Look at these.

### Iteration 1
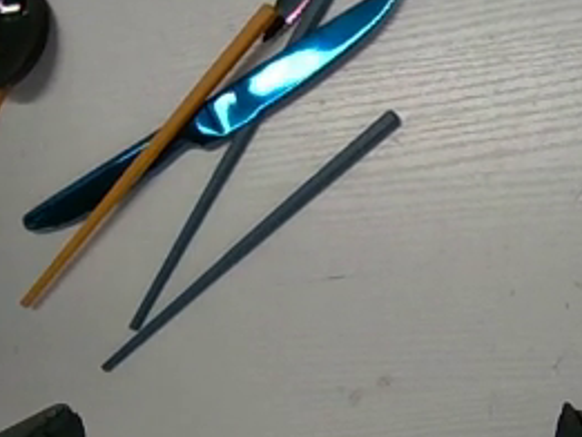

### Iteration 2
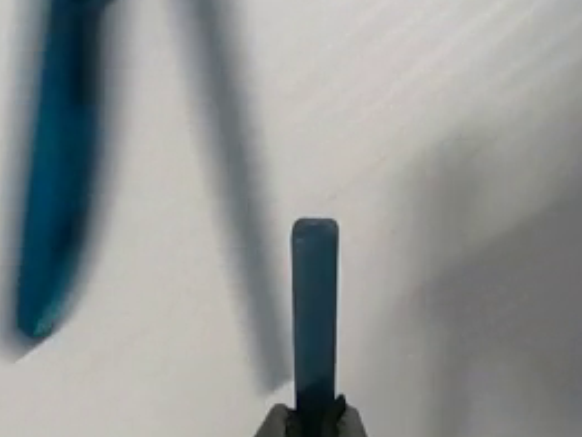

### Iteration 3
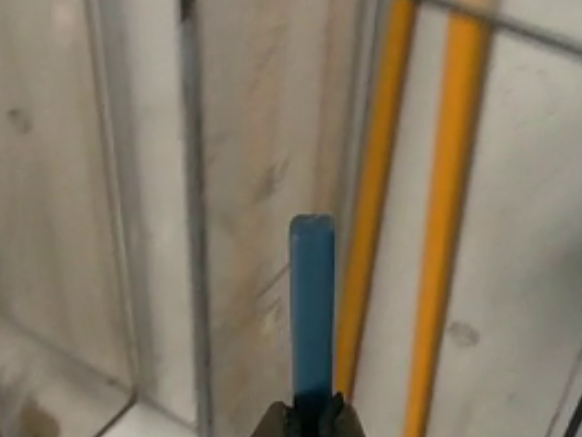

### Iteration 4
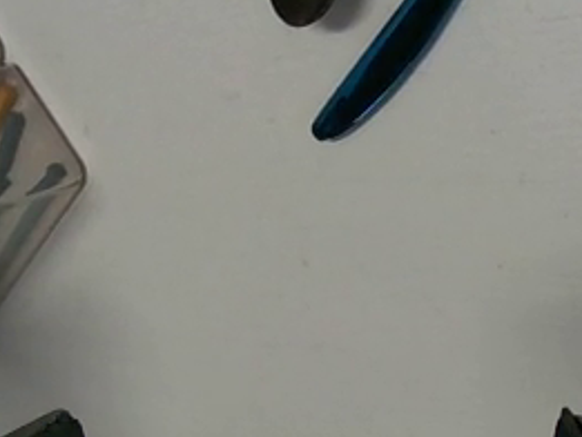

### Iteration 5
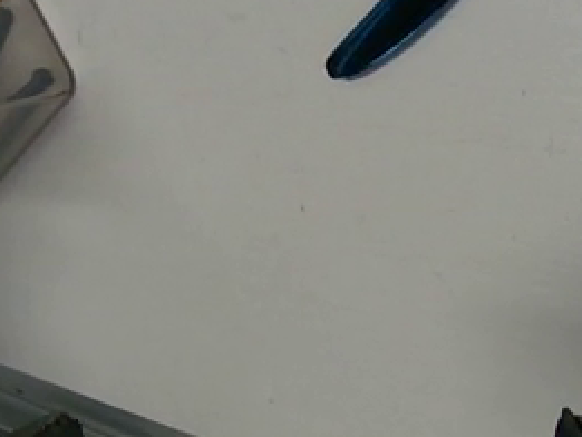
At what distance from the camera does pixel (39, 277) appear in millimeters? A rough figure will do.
about 514 millimetres
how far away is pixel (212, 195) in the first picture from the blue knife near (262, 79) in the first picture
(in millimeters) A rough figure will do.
about 58 millimetres
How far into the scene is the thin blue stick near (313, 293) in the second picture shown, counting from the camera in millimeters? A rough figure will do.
about 130 millimetres
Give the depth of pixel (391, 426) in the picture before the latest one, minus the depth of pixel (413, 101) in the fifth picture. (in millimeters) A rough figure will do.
67 millimetres
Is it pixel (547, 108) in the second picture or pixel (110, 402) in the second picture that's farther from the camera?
pixel (110, 402) in the second picture
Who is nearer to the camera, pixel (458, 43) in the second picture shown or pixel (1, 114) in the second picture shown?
pixel (458, 43) in the second picture shown
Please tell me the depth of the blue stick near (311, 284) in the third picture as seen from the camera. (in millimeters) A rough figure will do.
about 129 millimetres
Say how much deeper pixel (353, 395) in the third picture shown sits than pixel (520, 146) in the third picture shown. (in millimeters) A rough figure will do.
about 78 millimetres
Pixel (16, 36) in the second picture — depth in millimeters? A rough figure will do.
about 190 millimetres
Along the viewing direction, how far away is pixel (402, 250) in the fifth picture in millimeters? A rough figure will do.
about 335 millimetres
